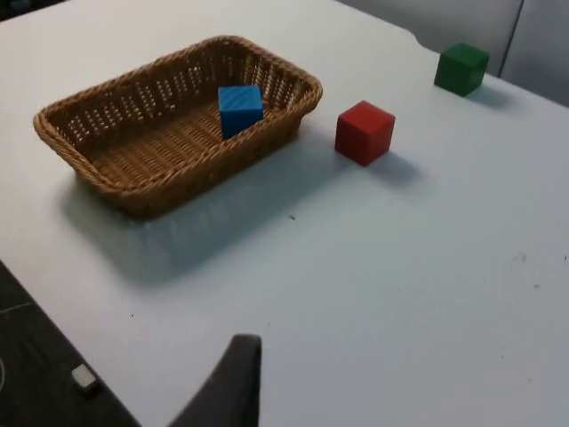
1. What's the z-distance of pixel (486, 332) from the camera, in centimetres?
The camera is 48.8 centimetres from pixel (486, 332).
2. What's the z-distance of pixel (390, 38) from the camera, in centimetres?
The camera is 88.0 centimetres from pixel (390, 38).
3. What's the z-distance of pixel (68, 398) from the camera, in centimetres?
The camera is 129.3 centimetres from pixel (68, 398).
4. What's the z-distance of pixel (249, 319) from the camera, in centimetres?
The camera is 49.1 centimetres from pixel (249, 319).
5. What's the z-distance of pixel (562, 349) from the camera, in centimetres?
The camera is 47.7 centimetres from pixel (562, 349).
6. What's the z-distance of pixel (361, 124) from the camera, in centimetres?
The camera is 62.6 centimetres from pixel (361, 124).
